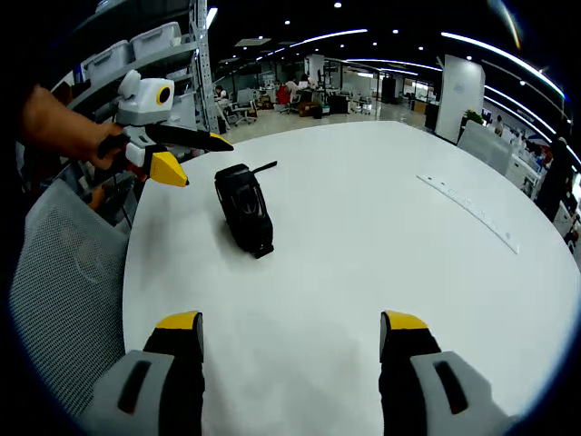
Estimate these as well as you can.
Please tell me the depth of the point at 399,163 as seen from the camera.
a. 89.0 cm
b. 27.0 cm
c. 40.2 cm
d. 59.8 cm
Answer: c
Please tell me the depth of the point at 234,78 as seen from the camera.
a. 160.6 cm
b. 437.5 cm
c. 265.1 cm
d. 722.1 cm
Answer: b
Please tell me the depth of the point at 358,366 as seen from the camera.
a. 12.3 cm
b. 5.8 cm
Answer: a
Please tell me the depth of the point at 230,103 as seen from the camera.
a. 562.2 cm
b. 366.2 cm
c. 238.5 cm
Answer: b
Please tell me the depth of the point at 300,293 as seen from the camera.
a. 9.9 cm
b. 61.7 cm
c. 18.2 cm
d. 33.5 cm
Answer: c
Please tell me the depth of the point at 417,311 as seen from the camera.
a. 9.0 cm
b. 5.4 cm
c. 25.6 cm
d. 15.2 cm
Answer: d
